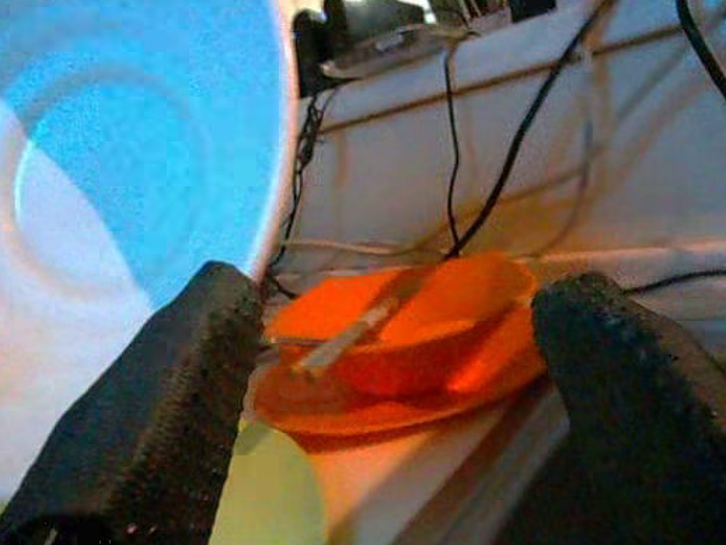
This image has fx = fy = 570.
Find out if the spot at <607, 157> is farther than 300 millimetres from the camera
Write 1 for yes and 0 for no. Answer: 1
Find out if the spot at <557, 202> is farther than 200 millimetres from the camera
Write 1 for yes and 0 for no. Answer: 1
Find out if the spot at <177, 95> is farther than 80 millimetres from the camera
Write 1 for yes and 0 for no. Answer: 1
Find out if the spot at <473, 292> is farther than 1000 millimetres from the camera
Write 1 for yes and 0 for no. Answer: 0
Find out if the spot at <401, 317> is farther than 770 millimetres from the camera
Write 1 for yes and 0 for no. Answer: 0
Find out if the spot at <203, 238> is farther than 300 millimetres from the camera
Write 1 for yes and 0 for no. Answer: 0
